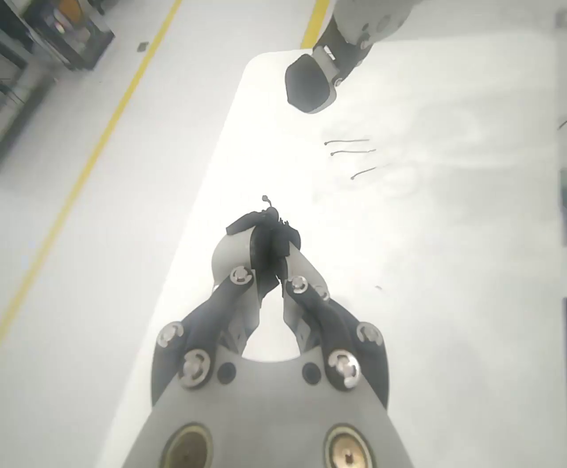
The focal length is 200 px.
Question: What distance is there between point x=78, y=143 and point x=89, y=313, in m? Answer in JSON.
Answer: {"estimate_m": 1.50}

Question: Along the camera's optical axis, how much farther is point x=78, y=143 than point x=489, y=399, in m? Answer in JSON.
Answer: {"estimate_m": 1.50}

Question: Can you estimate how far point x=253, y=11 is from point x=489, y=399, in m? Answer in JSON.
Answer: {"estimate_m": 2.54}

Question: Does point x=231, y=51 lie farther from the camera than point x=494, y=138? Answer in JSON.
Answer: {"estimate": true}

Question: What's the distance from my viewpoint to point x=89, y=313, in m? Answer in JSON.
Answer: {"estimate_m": 1.26}

Question: Looking at this photo, what's the depth of point x=207, y=63, in m? Answer in JSON.
Answer: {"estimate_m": 1.62}

Question: What's the z-distance of point x=253, y=11 from the camera, in m? Answer in JSON.
Answer: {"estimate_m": 1.66}

Question: Any idea how far point x=207, y=63 is from point x=231, y=51, in m? Answer in JSON.
Answer: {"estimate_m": 0.22}

